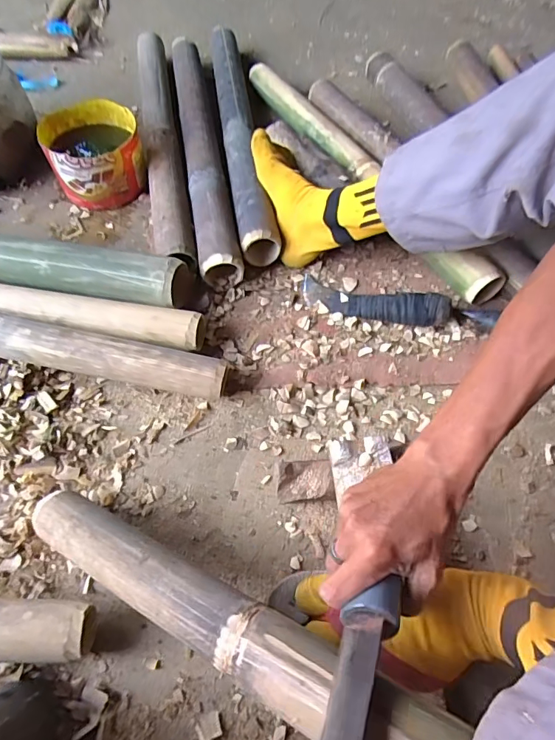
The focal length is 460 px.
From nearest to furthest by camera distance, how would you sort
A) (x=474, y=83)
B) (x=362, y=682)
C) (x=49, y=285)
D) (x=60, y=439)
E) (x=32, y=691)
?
(x=362, y=682) < (x=32, y=691) < (x=60, y=439) < (x=49, y=285) < (x=474, y=83)

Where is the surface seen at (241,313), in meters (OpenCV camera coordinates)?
(-0.050, -0.079, 0.638)

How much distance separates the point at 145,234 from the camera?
720 millimetres

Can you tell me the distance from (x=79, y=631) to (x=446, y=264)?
1.943ft

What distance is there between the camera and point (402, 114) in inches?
33.19

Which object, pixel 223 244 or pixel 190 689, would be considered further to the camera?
pixel 223 244

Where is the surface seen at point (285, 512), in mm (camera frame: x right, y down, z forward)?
(9, 161, 516)

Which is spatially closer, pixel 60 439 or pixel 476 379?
pixel 476 379

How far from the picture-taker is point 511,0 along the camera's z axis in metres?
1.040

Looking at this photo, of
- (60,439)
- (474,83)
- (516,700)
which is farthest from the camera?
(474,83)

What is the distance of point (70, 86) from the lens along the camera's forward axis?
3.109 ft

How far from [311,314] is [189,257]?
18.9cm

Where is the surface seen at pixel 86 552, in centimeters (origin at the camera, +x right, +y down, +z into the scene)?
(-17.4, 16.6, 41.5)

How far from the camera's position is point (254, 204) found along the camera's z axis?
66.1 centimetres

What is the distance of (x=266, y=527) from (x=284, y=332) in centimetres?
25.6

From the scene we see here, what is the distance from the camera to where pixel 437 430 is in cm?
34.3

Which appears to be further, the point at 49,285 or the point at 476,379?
the point at 49,285

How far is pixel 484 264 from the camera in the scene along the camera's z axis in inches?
23.52

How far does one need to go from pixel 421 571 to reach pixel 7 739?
336 mm

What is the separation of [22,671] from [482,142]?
651 mm

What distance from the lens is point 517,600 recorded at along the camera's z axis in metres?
0.337

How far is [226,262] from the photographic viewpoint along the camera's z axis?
0.615 m

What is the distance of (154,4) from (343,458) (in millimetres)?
1253
